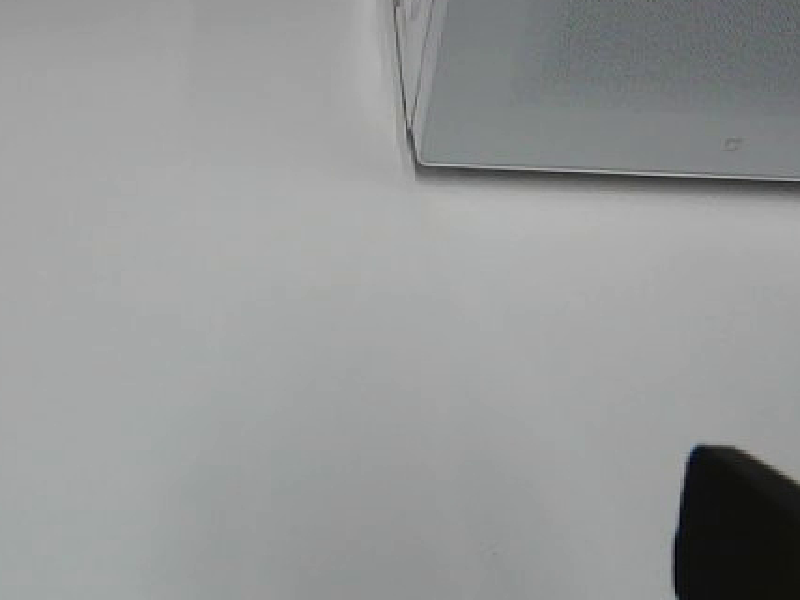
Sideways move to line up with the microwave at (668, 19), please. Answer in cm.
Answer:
16.5 to the right
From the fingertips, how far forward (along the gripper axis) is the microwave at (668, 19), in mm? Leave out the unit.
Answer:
348
